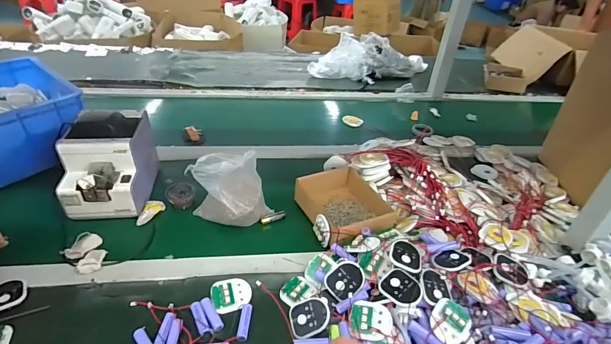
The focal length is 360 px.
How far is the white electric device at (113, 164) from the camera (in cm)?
68.1
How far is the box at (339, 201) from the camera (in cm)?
69.8
